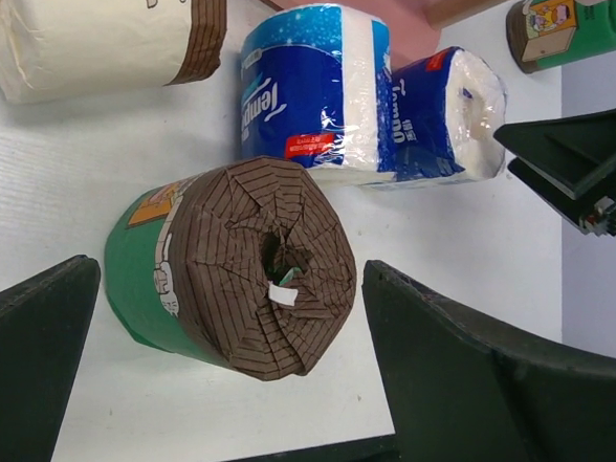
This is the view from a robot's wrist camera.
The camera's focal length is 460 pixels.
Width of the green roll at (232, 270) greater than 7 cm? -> Yes.
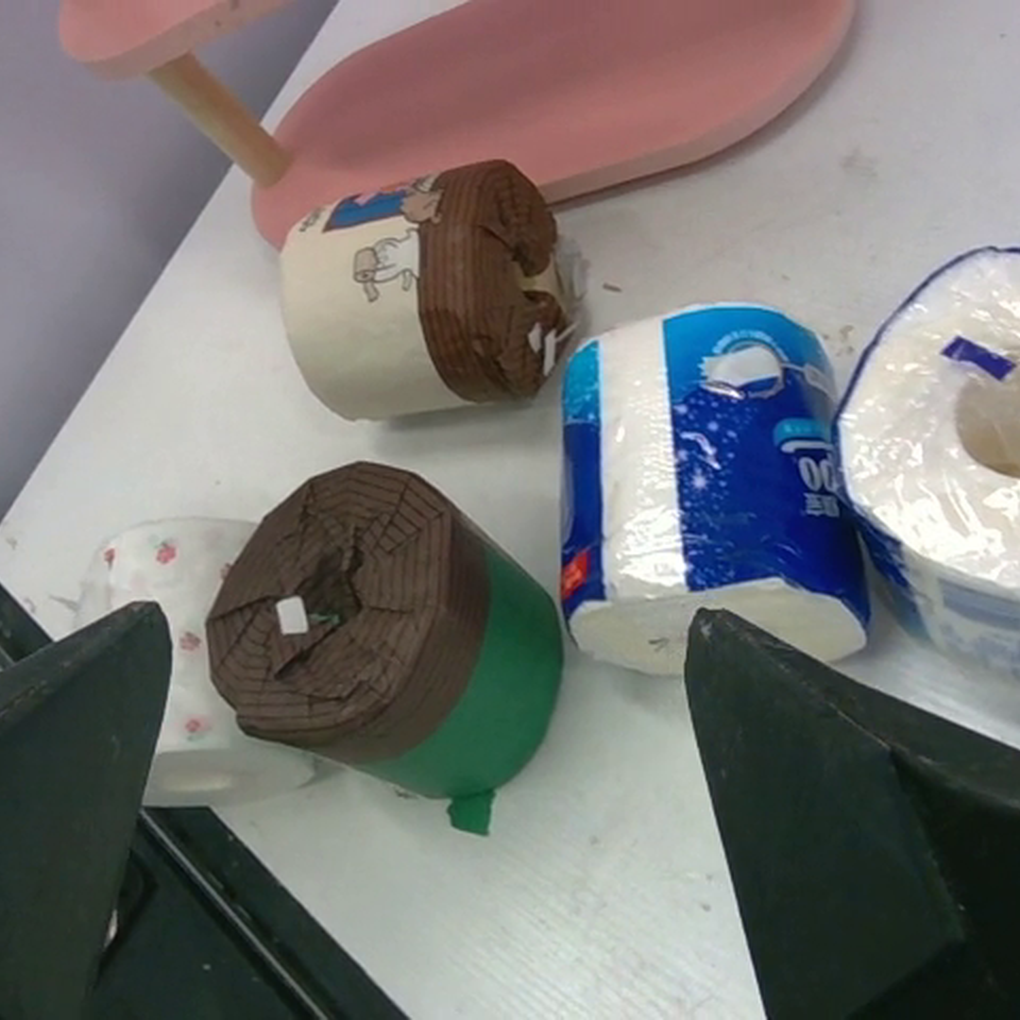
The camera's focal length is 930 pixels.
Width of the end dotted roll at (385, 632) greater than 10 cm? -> Yes.
